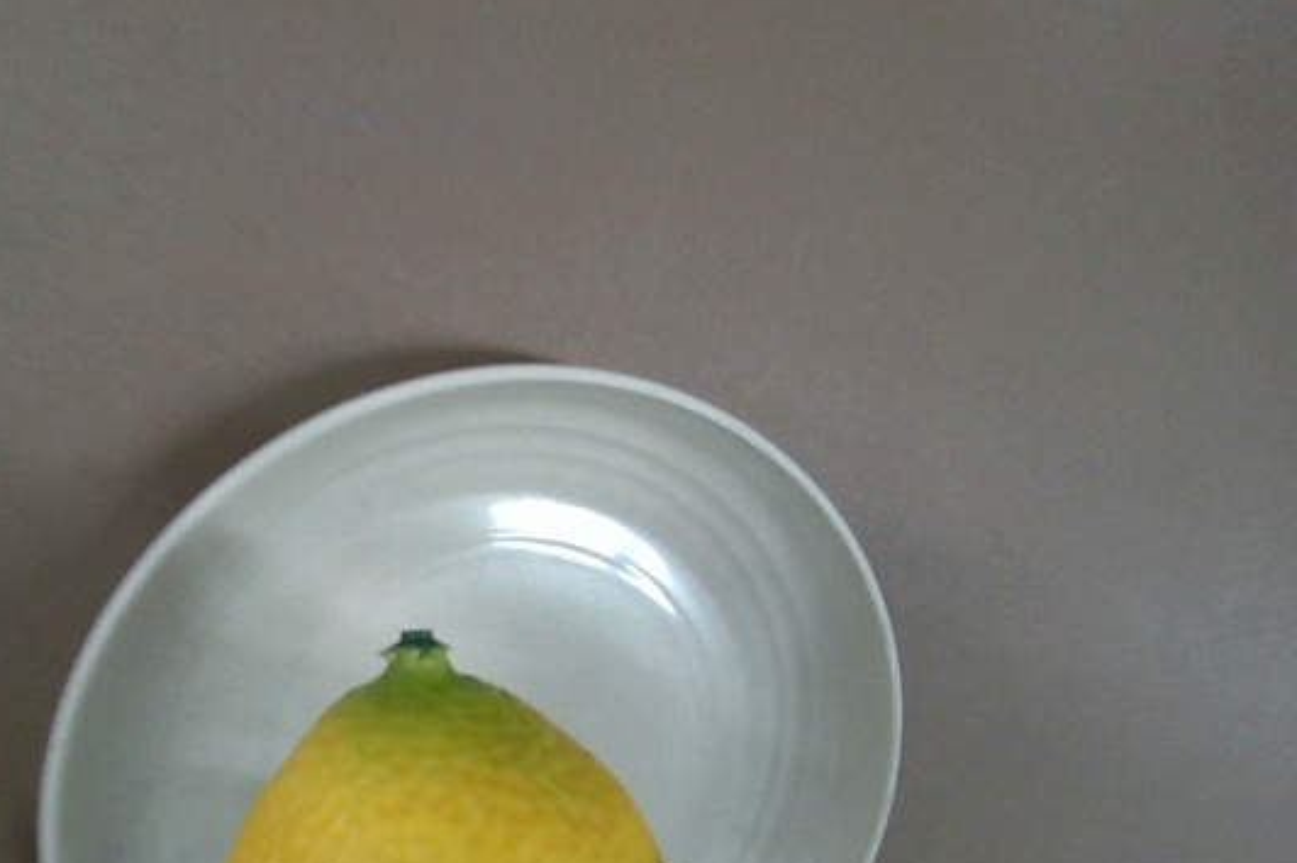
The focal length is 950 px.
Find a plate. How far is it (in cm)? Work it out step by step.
Position in the image: (618, 554)
Edge pixels: (77, 665), (896, 670)
Span in the image = sqrt((896 - 77)**2 + (670 - 665)**2) = 819 px
True span ~ 18.1 cm
Depth = focal length * true span / span in the image = 950 * 18.1 / 819 = 21.0 cm
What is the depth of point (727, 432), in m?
0.20
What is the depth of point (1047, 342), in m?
0.25
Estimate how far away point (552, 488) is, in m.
0.20
